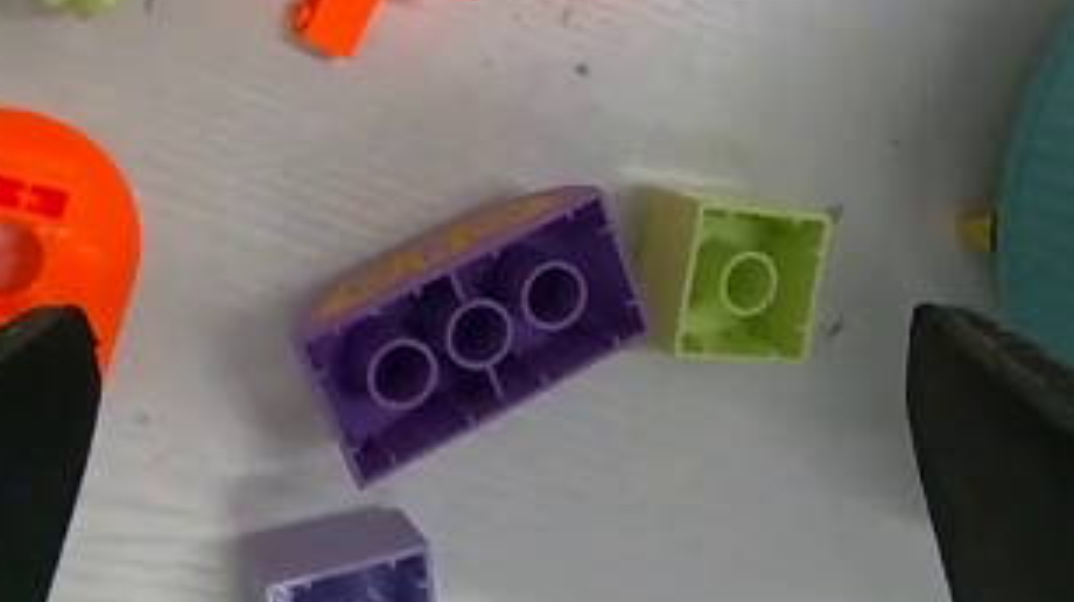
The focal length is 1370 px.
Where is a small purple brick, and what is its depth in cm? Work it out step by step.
Location: (509, 299)
Endpoints: (321, 397), (621, 247)
Apparent span = sqrt((621 - 321)^2 + (397 - 247)^2) = 335 px
True span: about 6.2 cm
Distance from the camera = focal length * true span / apparent span = 1370 * 6.2 / 335 = 25.4 cm
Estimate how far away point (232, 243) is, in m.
0.253
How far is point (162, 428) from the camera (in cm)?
25.3
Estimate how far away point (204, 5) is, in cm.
24.4
